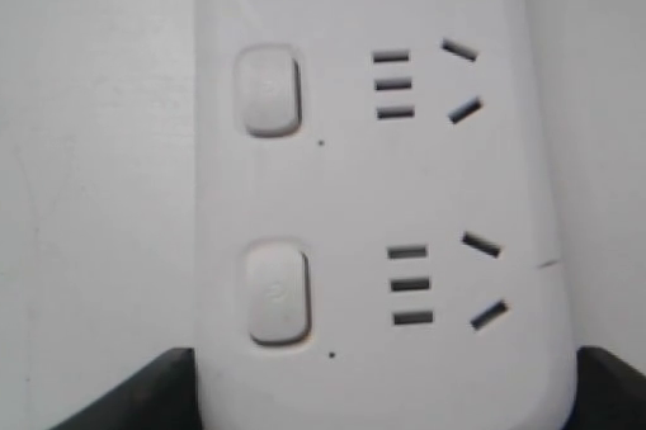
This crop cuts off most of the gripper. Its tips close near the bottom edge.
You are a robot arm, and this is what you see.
gripper tip distance to the power strip at <385, 206> (cm) ... 4.1
